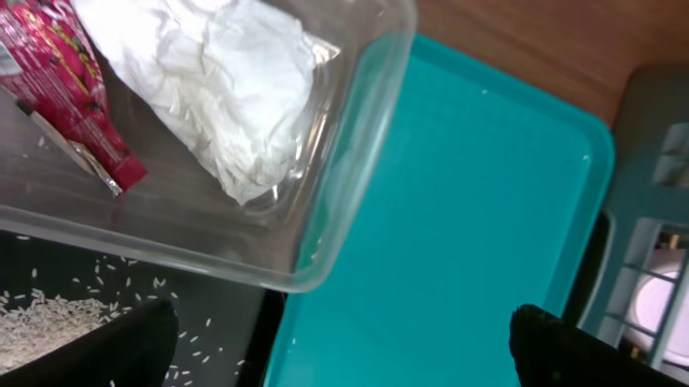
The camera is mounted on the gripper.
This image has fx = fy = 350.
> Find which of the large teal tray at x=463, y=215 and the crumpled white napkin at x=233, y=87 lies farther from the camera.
large teal tray
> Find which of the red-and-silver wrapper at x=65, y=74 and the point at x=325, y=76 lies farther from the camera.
point at x=325, y=76
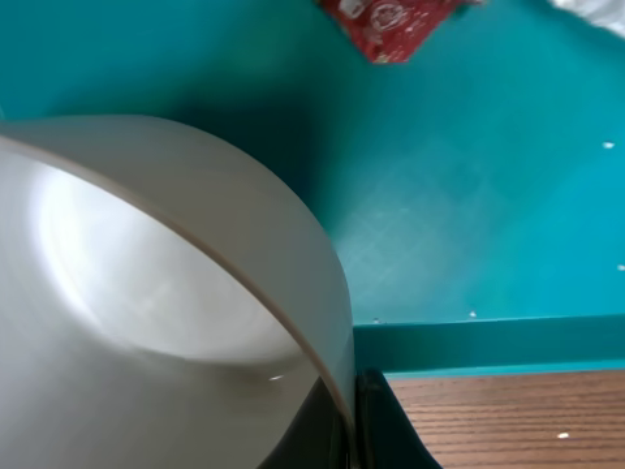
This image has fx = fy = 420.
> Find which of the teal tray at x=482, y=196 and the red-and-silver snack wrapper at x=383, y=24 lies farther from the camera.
teal tray
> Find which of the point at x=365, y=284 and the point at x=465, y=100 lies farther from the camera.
point at x=365, y=284
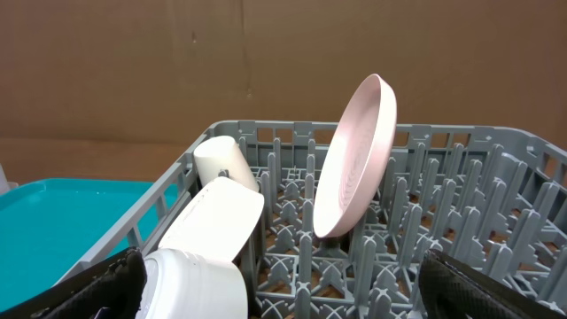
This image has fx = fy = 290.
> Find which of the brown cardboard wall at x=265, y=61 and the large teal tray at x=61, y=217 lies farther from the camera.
brown cardboard wall
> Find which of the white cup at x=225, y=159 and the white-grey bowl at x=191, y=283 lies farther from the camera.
white cup
